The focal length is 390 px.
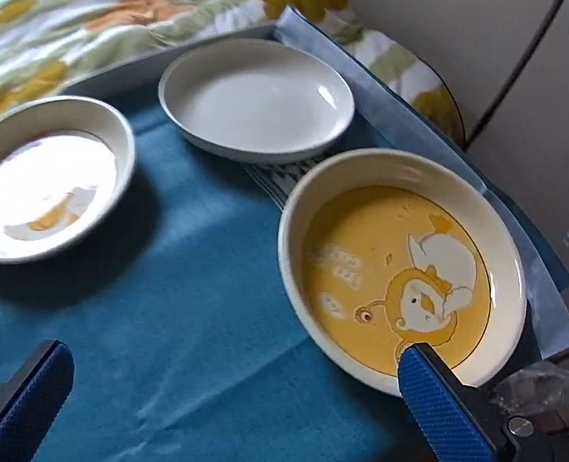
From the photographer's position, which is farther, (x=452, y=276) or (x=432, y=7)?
(x=432, y=7)

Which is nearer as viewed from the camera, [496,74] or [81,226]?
[81,226]

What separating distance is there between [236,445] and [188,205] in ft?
0.668

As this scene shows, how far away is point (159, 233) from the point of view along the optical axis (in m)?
0.311

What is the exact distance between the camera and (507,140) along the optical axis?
866 millimetres

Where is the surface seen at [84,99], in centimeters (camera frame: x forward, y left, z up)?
(32.8, 19.4, 13.2)

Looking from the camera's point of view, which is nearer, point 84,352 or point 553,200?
point 84,352

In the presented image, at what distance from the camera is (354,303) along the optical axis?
27.3 centimetres

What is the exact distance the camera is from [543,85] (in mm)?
730

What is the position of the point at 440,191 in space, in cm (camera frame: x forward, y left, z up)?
(32.0, -13.8, 3.4)

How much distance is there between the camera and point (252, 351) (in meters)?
0.261

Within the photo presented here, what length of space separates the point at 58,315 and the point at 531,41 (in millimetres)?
1034

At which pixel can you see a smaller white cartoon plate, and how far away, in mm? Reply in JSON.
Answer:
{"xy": [41, 177], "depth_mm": 315}

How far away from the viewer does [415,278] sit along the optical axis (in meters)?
0.290

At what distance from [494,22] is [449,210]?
30.51 inches

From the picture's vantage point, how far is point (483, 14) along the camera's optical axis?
2.537 ft

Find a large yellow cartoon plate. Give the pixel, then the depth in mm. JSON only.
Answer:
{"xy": [400, 277], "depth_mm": 289}

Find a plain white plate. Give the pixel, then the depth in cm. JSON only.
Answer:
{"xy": [256, 99], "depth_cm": 40.2}

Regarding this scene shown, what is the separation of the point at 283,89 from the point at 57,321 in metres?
0.324

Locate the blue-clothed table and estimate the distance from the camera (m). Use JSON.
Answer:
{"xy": [138, 352], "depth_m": 0.249}

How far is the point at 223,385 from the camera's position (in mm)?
245
